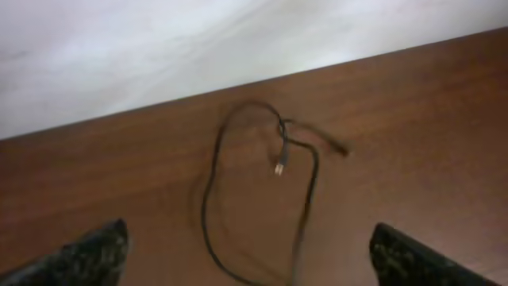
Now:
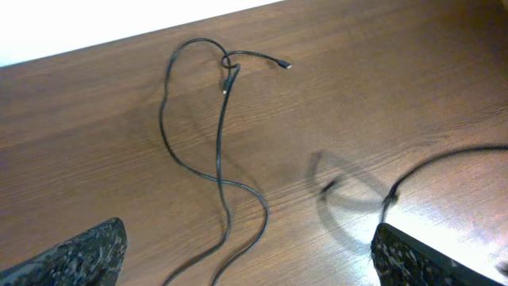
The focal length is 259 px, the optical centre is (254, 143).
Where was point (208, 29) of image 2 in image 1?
[266, 94]
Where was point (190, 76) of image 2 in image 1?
[243, 146]
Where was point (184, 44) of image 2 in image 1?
[239, 109]
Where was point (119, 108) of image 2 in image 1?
[163, 179]
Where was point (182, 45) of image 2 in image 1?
[238, 111]
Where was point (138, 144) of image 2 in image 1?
[178, 223]
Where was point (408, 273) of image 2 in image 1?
on the gripper
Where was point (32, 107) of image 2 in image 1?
[79, 172]
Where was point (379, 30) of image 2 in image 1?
[473, 98]
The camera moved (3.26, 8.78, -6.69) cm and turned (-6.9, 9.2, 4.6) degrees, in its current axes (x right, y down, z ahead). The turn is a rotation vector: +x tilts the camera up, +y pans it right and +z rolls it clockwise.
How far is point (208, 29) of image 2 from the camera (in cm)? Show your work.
Match in image 1: (266, 94)
Lens distortion: small
Corrected for the turn = (266, 94) rotated by (6.9, -9.2, -4.6) degrees = (219, 61)
Disparity in y = 61 - 29 = 32 px
Pixels from centre = 61 - 143 = -82 px
Depth = (focal length · move down - pixels from centre · move ahead) / disparity = (259 · 8.78 - (-82) · (-6.69)) / 32 = (2274.02 - 548.58) / 32 = 1725.44 / 32 = 53.9 cm
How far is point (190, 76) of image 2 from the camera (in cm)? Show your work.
Match in image 1: (243, 146)
Lens distortion: small
Corrected for the turn = (243, 146) rotated by (6.9, -9.2, -4.6) degrees = (200, 117)
Disparity in y = 117 - 76 = 41 px
Pixels from centre = 117 - 143 = -26 px
Depth = (focal length · move down - pixels from centre · move ahead) / disparity = (259 · 8.78 - (-26) · (-6.69)) / 41 = (2274.02 - 173.94) / 41 = 2100.08 / 41 = 51.2 cm
